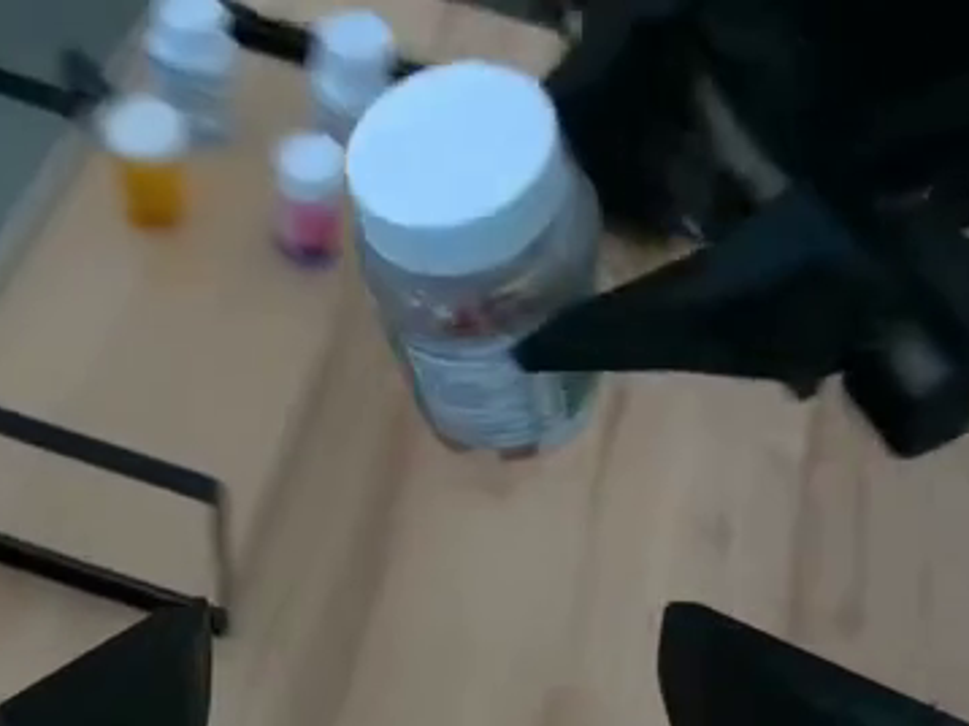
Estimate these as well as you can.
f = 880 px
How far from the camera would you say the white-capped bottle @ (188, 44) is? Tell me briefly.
The white-capped bottle @ (188, 44) lies at roughly 0.532 metres from the camera.
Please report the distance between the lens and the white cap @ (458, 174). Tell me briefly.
In camera coordinates, the white cap @ (458, 174) has a depth of 0.203 metres.
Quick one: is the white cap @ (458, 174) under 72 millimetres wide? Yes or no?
Yes.
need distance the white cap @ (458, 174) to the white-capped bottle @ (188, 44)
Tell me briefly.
distance from the white cap @ (458, 174) to the white-capped bottle @ (188, 44) is roughly 0.407 metres
